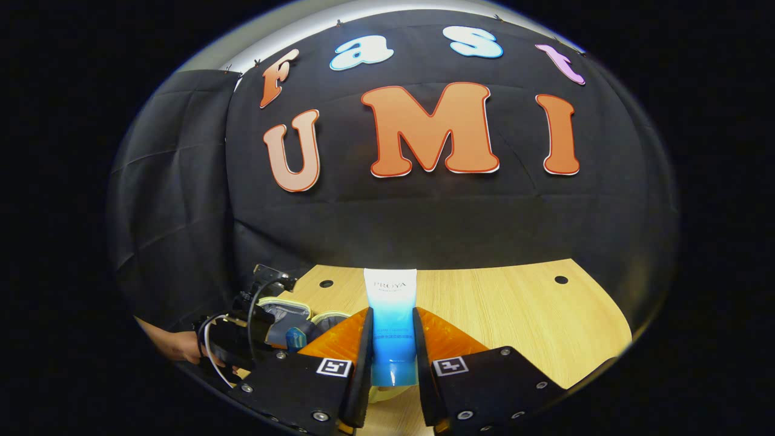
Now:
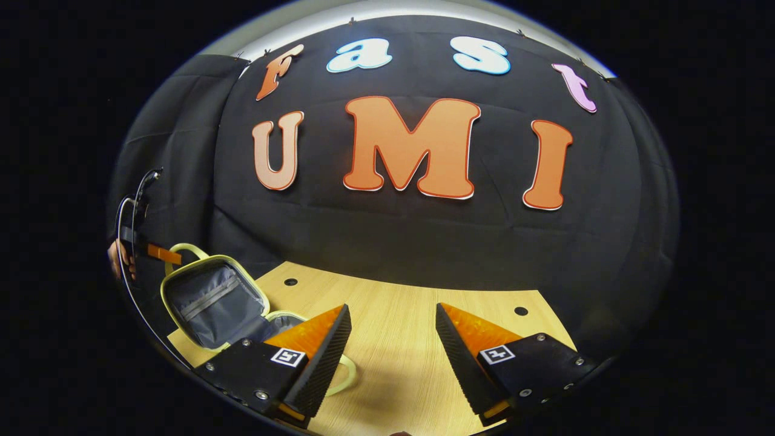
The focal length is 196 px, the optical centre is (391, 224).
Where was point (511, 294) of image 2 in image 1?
[548, 265]
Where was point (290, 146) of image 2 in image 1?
[309, 144]
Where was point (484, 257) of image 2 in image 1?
[518, 229]
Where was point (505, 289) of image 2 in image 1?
[541, 261]
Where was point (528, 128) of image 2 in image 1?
[533, 102]
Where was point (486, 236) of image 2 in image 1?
[517, 208]
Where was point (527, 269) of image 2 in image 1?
[559, 236]
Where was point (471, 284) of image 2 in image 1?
[510, 260]
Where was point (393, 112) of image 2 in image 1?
[410, 99]
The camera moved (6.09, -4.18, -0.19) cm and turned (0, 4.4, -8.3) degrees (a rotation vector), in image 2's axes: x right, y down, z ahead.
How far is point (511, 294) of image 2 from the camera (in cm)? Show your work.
In image 1: (548, 265)
Lens distortion: too large to triangulate
Estimated depth ≈ 58.2 cm
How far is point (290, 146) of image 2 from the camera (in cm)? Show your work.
In image 1: (309, 144)
Lens distortion: too large to triangulate
Estimated depth ≈ 51.5 cm
